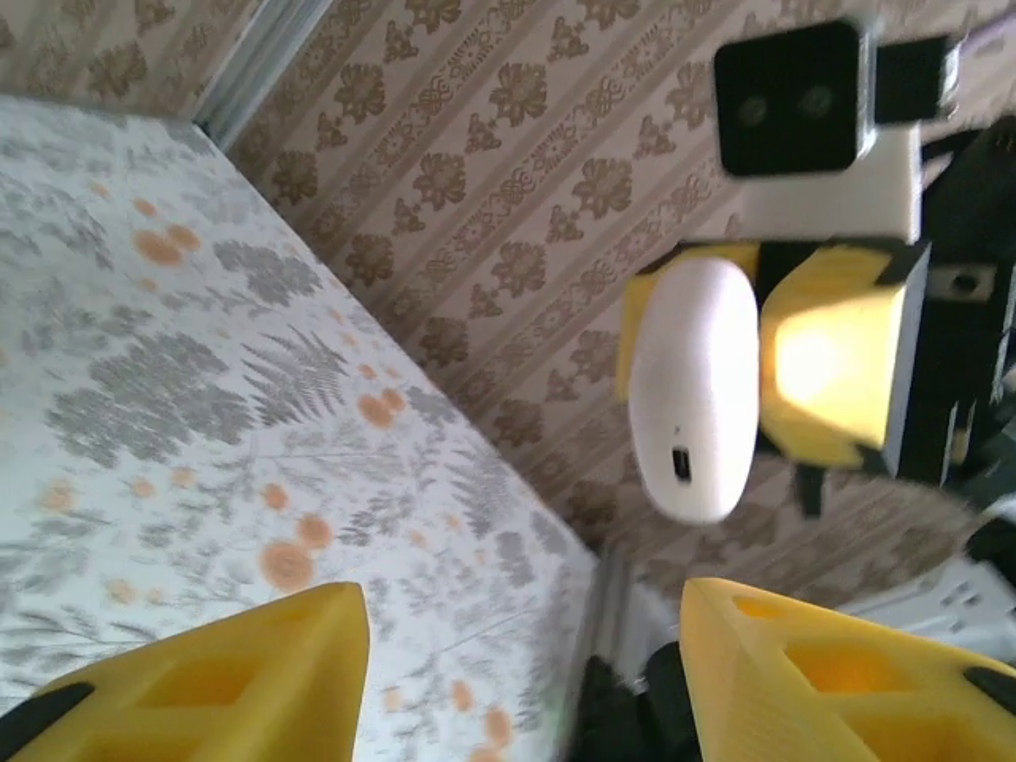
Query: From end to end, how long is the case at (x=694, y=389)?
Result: 50 mm.
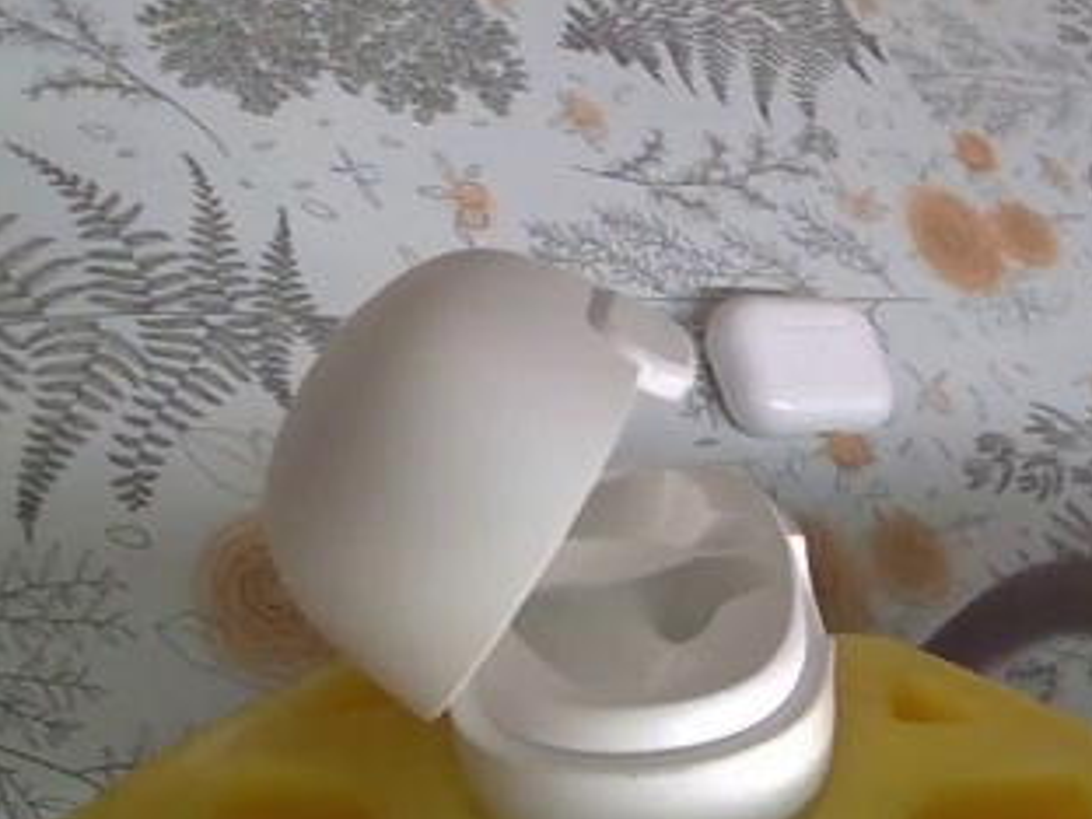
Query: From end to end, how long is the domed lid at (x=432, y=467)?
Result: 24 mm.
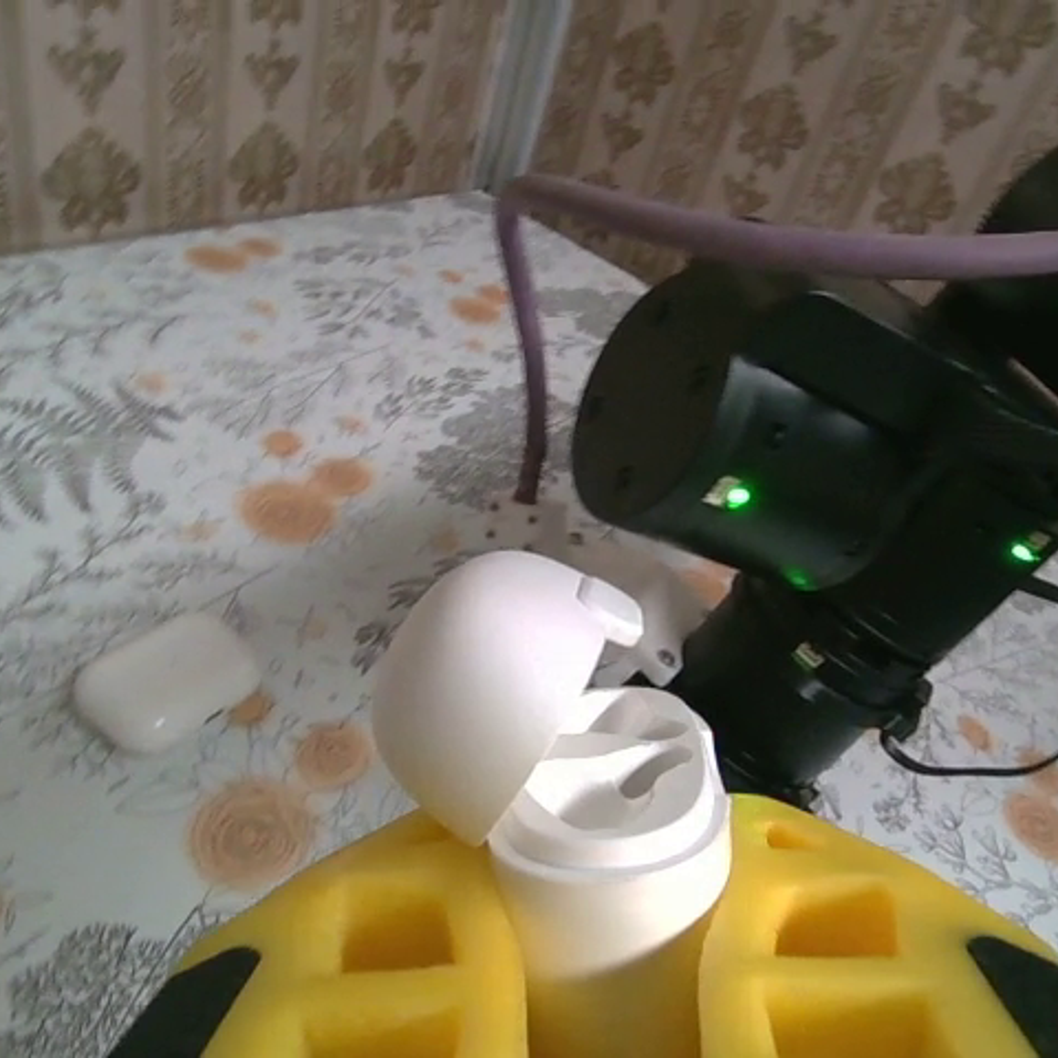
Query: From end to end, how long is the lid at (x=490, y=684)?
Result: 24 mm.
